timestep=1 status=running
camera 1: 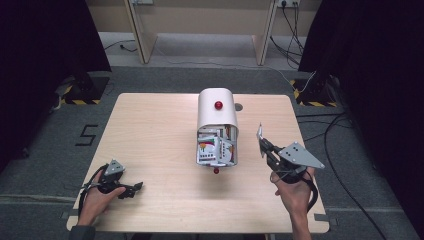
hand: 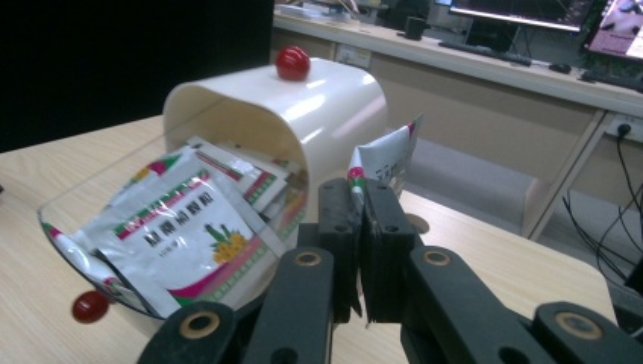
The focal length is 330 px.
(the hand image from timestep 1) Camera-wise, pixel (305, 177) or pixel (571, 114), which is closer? Pixel (305, 177).
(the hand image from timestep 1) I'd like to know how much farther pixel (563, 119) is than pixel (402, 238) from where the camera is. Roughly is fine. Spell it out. One hundred twenty-one centimetres.
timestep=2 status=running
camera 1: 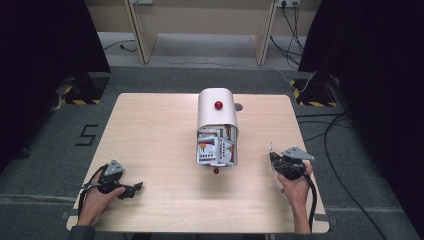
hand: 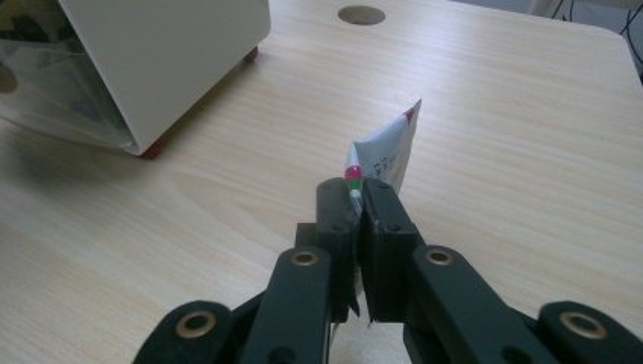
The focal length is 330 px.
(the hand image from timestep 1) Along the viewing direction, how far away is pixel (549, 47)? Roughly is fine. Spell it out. Two hundred one centimetres.
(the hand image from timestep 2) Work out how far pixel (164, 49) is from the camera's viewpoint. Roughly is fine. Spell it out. Seventeen centimetres.
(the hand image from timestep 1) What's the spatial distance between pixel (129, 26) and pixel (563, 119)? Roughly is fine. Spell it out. One hundred sixty-two centimetres.
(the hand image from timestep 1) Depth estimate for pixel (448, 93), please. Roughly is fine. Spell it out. One hundred forty-five centimetres.
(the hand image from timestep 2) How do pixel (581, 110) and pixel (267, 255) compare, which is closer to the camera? Pixel (267, 255).
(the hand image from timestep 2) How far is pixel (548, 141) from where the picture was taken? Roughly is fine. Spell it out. Twenty-two centimetres.
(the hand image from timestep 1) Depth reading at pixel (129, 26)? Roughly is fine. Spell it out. One hundred eight centimetres.
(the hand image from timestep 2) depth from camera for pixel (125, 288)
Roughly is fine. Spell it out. Fifteen centimetres.
